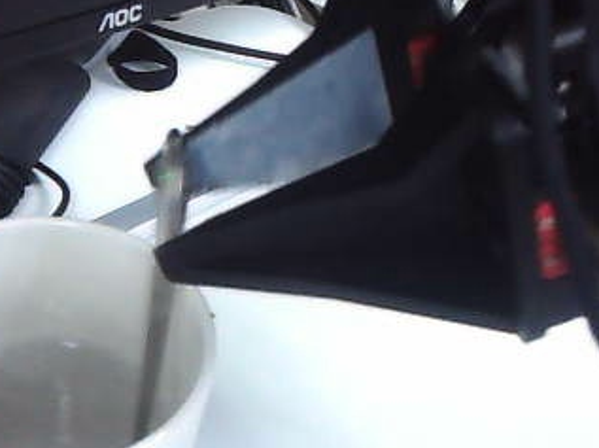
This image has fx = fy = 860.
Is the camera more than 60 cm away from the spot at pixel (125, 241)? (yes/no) No.
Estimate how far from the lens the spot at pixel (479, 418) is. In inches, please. 14.7 in.
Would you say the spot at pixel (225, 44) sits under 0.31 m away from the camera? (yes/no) No.
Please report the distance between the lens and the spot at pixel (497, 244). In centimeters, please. 18.1 cm.
